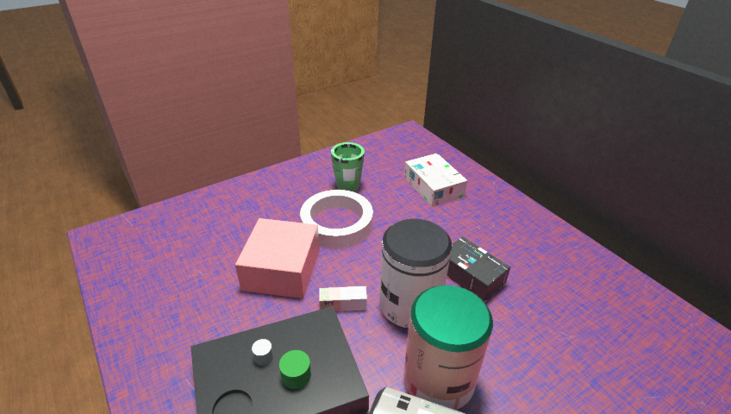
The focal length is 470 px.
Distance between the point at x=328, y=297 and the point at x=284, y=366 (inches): 5
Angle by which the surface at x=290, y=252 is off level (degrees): 0
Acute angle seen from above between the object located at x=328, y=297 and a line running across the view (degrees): 4
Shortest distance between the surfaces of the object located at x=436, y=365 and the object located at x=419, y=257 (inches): 1
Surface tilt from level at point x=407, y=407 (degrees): 18
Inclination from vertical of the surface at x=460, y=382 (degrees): 0
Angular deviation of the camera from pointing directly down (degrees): 51
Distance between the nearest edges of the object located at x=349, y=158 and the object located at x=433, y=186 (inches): 3
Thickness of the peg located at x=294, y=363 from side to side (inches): 1
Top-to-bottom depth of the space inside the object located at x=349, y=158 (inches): 3
